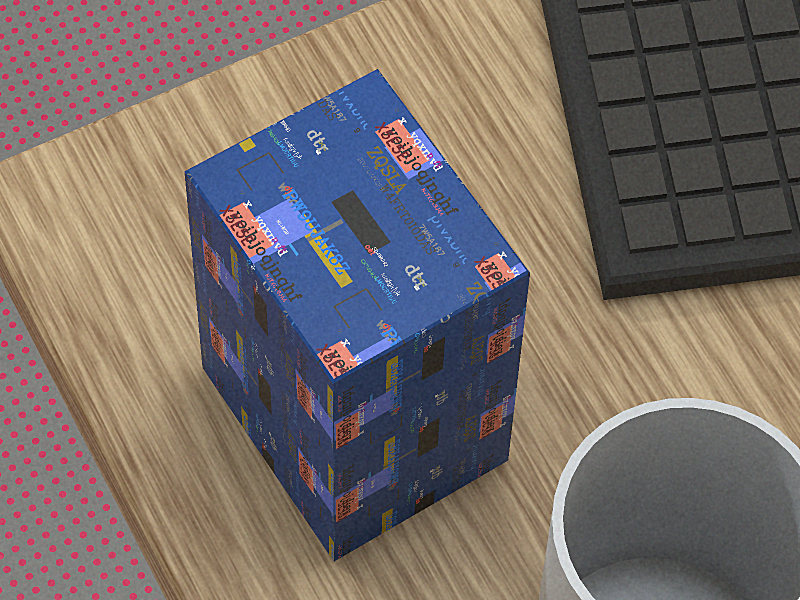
(1) Give me the range from the camera to the spot at (73,303). Measure in centimeters. Leave out the unit.
Solution: 97.3
(2) camera to the box at (356,311) distance pls
Measure in centimeters. Leave out the unit.
Solution: 83.0
(3) Give the depth of the spot at (186,320) relative to the camera. Measure in centimeters. Leave out the unit.
Solution: 97.1
(4) Between the spot at (73,303) and the box at (356,311), what's the distance? Measure in centimeters. Leave out the unit.
Solution: 17.2
